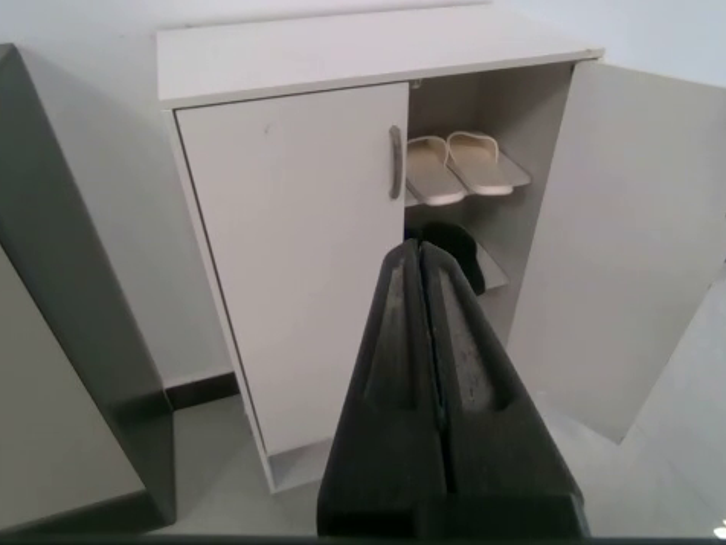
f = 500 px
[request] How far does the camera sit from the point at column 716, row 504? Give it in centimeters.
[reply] 98.1 cm
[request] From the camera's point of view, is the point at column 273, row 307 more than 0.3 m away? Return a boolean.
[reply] true
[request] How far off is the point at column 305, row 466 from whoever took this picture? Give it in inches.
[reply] 36.3 in
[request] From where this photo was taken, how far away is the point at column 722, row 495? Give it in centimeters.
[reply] 99.1 cm
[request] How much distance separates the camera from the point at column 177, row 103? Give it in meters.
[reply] 0.494 m
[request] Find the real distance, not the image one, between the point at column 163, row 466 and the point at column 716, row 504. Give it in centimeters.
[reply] 114.3 cm
